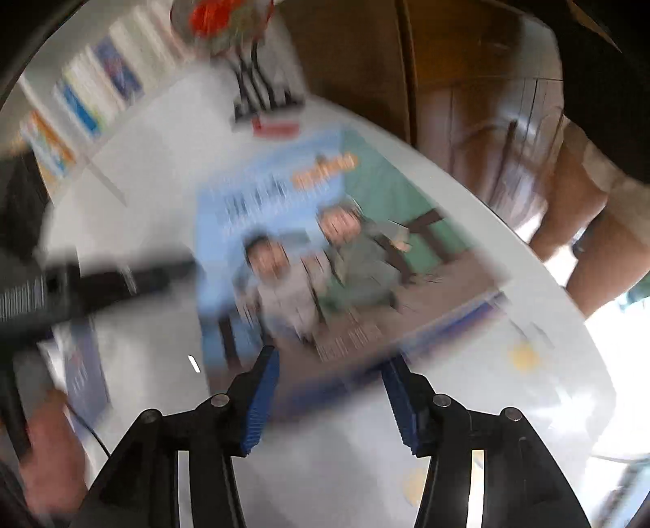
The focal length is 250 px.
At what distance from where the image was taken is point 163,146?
41.6 centimetres

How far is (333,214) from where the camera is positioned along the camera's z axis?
181mm

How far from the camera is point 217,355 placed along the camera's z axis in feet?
0.484

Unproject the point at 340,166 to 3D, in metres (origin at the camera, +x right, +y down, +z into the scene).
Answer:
(0.012, -0.108, 0.206)

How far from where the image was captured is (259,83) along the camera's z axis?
34.8 centimetres

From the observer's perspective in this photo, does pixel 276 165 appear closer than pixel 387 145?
Yes

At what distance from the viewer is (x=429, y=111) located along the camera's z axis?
264 mm

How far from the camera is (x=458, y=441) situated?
0.054 metres

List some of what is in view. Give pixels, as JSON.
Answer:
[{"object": "dark blue book", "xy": [467, 317]}]

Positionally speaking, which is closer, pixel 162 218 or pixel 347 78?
pixel 347 78

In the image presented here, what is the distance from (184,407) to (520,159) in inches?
34.44

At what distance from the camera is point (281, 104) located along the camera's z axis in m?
0.382

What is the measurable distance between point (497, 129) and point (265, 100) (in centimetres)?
47.0

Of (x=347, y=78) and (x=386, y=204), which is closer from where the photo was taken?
(x=386, y=204)

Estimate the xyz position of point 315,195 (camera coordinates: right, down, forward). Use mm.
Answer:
(-10, -75, 194)

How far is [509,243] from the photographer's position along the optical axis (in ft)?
0.648

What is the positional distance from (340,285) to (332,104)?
398 millimetres

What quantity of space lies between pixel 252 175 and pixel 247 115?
296 millimetres
